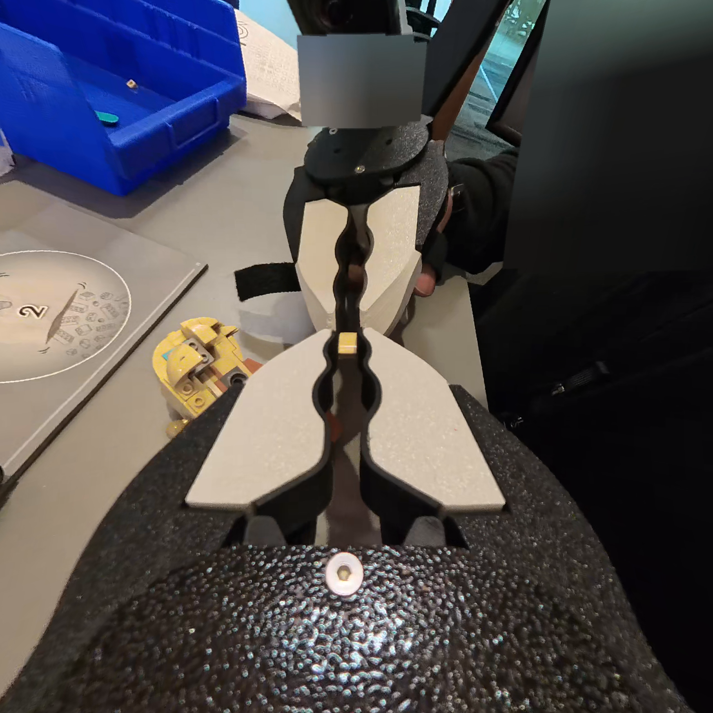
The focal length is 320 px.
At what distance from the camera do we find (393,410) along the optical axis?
8.5cm

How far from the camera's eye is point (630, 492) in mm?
175

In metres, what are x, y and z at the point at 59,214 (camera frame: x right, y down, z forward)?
(-0.232, -0.111, 0.242)

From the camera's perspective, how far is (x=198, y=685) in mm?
38

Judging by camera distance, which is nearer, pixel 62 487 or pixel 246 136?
pixel 62 487

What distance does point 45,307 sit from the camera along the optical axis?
7.88 inches

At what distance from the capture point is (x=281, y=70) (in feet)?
1.346

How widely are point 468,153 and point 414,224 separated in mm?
3016

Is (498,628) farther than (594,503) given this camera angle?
No

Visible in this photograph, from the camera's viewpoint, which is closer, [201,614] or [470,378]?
[201,614]

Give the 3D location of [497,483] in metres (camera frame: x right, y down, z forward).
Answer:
(0.030, 0.027, 0.067)

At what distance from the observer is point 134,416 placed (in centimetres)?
18.4

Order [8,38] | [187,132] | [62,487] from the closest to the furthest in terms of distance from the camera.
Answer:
[62,487]
[8,38]
[187,132]

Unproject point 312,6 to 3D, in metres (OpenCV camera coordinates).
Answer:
(-0.018, -0.146, 0.133)

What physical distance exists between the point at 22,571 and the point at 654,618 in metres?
0.304

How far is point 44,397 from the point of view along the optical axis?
0.566 ft

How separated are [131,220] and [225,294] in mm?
110

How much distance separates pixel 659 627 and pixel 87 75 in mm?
677

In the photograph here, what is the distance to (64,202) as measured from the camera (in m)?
0.254

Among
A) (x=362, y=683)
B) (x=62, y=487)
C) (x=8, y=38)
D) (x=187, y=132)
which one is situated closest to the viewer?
(x=362, y=683)

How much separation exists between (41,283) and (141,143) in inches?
5.26

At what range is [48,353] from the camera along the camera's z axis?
7.30 inches

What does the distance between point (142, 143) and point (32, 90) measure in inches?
2.50
